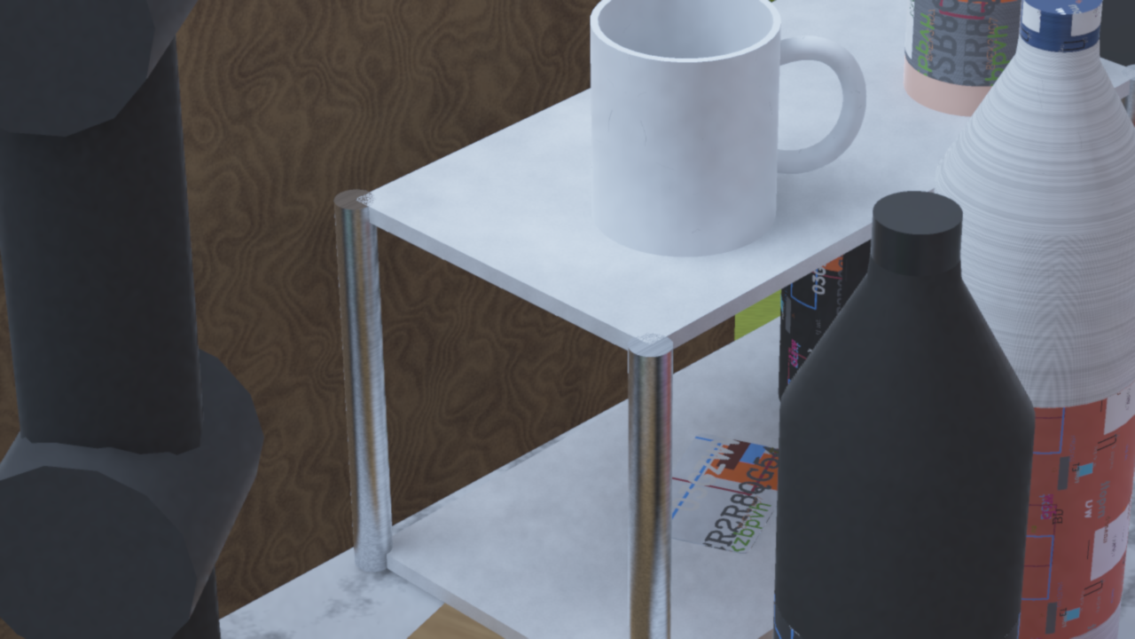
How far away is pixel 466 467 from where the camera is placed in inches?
69.39

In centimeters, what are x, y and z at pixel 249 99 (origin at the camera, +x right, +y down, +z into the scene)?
(-15.8, -10.9, 153.6)

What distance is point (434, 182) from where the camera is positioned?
131.2 centimetres

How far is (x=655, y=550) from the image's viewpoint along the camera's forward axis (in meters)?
1.236

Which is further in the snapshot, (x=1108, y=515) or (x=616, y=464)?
(x=616, y=464)

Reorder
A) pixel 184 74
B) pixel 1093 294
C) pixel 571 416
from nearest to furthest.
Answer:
1. pixel 1093 294
2. pixel 184 74
3. pixel 571 416

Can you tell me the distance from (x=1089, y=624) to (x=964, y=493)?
0.262 meters

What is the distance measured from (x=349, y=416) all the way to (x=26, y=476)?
310mm

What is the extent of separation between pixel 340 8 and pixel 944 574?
2.009 ft

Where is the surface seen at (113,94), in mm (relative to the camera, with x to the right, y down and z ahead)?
(-142, -71, 969)

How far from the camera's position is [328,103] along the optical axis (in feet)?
5.171

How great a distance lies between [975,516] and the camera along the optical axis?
1.042 meters

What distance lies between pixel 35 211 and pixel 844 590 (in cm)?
30.2

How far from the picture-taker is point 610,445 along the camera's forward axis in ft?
4.792

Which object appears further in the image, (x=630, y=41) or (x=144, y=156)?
(x=630, y=41)

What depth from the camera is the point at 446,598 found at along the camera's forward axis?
53.76 inches

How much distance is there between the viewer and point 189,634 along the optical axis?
111.3 cm
